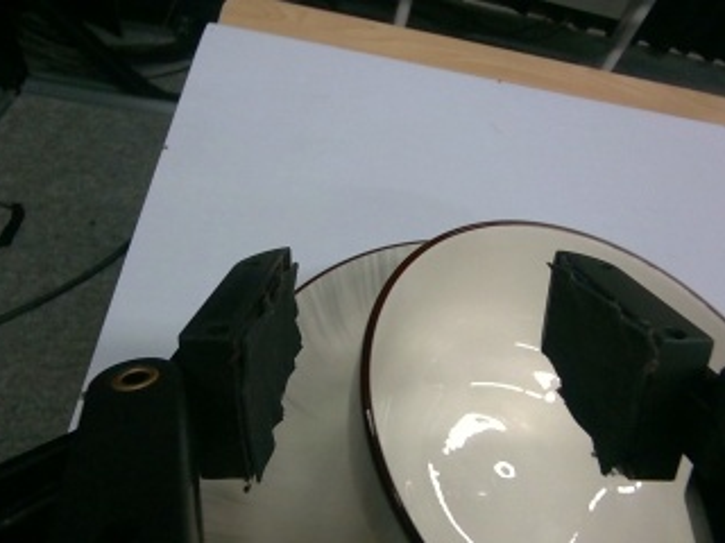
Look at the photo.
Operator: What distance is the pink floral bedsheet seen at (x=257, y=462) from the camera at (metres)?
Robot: Not visible
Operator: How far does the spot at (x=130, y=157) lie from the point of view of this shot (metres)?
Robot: ~1.100 meters
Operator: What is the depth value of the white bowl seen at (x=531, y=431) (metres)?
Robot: ~0.174 meters
